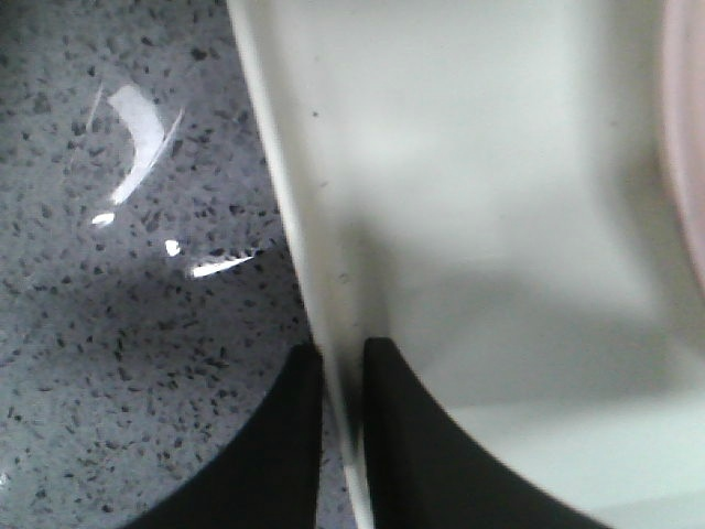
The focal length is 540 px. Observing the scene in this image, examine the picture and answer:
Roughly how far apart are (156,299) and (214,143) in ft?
0.126

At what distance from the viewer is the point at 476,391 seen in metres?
0.128

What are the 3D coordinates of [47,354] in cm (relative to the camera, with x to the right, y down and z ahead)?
(-6.7, 2.6, 12.6)

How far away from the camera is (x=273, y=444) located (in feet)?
0.255

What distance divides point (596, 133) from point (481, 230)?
0.098 feet

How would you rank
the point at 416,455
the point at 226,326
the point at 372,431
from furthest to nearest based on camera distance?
1. the point at 226,326
2. the point at 372,431
3. the point at 416,455

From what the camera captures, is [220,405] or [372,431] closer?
[372,431]

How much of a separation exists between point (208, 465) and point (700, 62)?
11.3 cm

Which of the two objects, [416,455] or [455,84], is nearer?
[416,455]

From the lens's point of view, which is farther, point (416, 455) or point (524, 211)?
point (524, 211)

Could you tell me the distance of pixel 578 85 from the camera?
0.362 ft

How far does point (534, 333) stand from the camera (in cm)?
12.5

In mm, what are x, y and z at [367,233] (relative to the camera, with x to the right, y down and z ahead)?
(6, -2, 118)

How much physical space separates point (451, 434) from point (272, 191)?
0.063 m

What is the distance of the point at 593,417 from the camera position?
12.9 cm

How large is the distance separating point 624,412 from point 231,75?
117mm

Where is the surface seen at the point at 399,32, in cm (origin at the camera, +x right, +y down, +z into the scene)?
(1.2, -4.1, 10.9)

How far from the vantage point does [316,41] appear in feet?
0.358

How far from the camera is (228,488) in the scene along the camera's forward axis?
6.6 centimetres

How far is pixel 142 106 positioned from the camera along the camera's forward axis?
11.3 cm

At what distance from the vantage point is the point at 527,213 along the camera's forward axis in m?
0.117

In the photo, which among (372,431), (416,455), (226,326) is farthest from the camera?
(226,326)

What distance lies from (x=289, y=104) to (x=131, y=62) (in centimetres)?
3.3
